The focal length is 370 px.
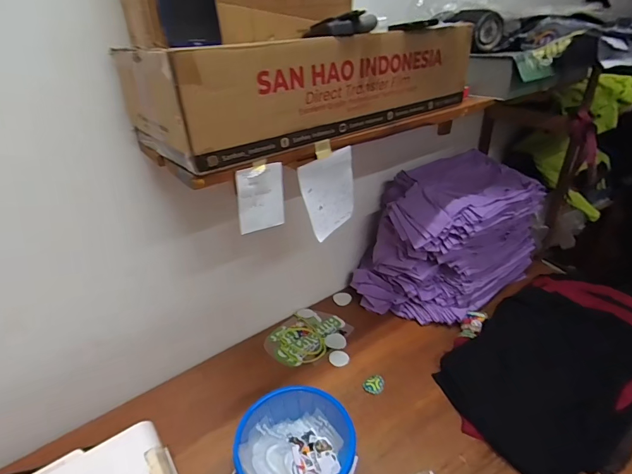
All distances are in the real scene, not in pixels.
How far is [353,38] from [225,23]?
0.204 m

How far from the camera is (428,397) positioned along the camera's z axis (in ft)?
3.047

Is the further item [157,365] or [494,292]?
[494,292]

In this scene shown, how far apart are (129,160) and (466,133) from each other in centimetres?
117.1

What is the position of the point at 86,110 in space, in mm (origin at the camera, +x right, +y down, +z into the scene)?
(-463, -254, 747)

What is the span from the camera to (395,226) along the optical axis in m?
1.046

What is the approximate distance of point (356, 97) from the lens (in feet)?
2.055

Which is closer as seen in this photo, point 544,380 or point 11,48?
point 11,48

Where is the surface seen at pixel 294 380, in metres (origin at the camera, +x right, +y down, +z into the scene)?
(-0.058, 0.393, 1.013)

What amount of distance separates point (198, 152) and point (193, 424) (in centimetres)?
73.3

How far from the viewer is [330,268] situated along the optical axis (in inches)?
50.31

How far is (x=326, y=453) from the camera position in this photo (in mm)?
801

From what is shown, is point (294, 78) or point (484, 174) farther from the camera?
point (484, 174)

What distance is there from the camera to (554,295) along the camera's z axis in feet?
3.608

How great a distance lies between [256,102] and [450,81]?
462 millimetres

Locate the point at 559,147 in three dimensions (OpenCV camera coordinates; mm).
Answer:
(885, -325, 1345)

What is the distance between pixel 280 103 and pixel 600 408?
1137mm

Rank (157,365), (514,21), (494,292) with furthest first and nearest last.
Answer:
(494,292)
(157,365)
(514,21)

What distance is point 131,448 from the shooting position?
67.1 centimetres

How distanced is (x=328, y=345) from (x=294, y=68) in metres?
0.804

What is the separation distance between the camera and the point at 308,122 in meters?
0.583

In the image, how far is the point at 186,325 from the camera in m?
1.061

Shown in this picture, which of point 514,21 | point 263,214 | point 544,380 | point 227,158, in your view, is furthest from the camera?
point 544,380
